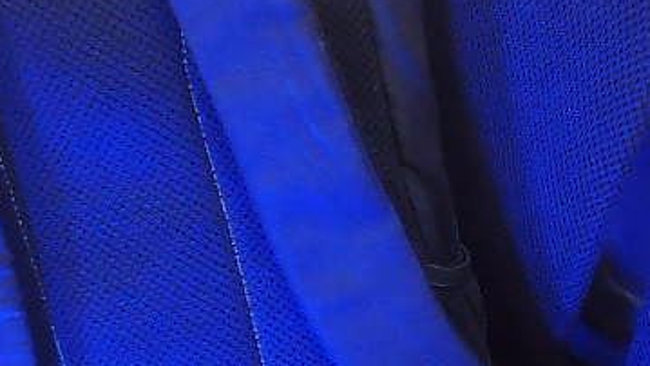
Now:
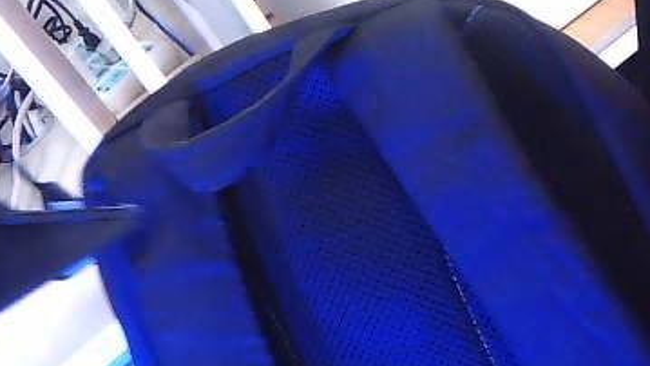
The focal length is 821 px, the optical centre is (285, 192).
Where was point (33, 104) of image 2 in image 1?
out of view
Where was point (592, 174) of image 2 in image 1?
out of view
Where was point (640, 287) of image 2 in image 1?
[366, 113]
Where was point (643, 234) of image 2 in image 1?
[377, 60]
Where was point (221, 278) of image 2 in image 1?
out of view
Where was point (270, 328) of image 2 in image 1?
out of view
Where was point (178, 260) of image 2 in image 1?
out of view
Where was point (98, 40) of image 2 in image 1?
out of view
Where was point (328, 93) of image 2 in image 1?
out of view
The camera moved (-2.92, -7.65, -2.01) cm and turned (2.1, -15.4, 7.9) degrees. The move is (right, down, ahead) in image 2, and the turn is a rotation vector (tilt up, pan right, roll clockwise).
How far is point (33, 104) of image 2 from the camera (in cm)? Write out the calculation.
In image 1: out of view, so can't triangulate
Depth ~ 98.3 cm
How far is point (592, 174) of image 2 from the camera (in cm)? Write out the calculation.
In image 1: out of view, so can't triangulate
Depth ~ 36.2 cm
